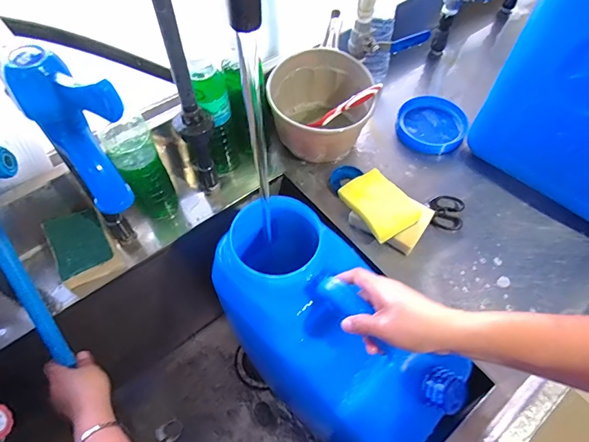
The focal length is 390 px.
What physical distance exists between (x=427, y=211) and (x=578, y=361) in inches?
11.06

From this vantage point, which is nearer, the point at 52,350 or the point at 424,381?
the point at 424,381

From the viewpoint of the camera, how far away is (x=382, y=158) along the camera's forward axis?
2.192 ft

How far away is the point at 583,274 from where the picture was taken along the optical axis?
1.846 feet

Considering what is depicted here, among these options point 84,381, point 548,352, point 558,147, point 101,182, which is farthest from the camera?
point 558,147

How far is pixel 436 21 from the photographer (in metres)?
0.791

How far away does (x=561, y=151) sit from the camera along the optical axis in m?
0.538

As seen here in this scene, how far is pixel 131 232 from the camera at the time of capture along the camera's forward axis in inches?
22.88

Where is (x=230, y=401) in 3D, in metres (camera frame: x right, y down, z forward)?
(-0.129, 0.365, 0.797)

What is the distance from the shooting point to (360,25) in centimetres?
60.4

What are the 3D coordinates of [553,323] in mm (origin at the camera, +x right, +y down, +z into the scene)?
(216, 85, 327)

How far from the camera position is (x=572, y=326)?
32.5cm

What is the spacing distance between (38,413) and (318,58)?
691 mm

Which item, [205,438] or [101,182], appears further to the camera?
[205,438]

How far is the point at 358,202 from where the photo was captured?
21.93 inches

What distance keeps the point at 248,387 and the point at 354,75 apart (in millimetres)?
636

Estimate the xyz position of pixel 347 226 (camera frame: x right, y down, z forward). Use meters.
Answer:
(0.081, 0.009, 0.599)

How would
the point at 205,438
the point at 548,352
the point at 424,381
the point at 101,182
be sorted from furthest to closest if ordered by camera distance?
the point at 205,438
the point at 424,381
the point at 548,352
the point at 101,182

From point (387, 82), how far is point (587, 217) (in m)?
0.413

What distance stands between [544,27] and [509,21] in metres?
0.526

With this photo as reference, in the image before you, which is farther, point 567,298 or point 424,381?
point 567,298

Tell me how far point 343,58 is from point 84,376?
591mm

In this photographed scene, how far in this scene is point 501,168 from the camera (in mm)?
633
